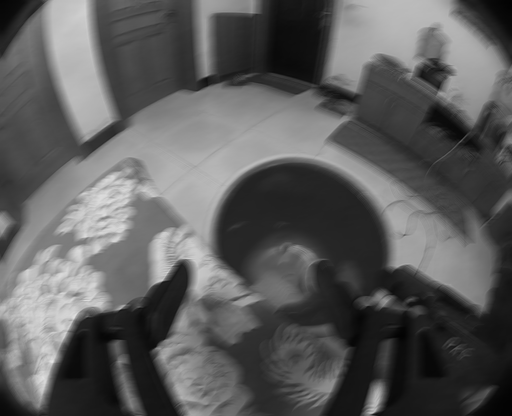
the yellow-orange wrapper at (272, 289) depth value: 389 mm
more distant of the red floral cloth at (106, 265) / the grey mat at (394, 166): the grey mat
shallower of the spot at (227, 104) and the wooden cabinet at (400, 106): the wooden cabinet at (400, 106)
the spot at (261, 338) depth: 143 mm
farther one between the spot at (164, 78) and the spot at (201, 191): the spot at (164, 78)
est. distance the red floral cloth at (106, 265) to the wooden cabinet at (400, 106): 1765 mm
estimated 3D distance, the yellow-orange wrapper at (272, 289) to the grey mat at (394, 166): 1324 mm
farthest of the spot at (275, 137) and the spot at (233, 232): the spot at (275, 137)
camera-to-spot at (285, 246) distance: 448 mm
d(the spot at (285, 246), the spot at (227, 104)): 1536 mm
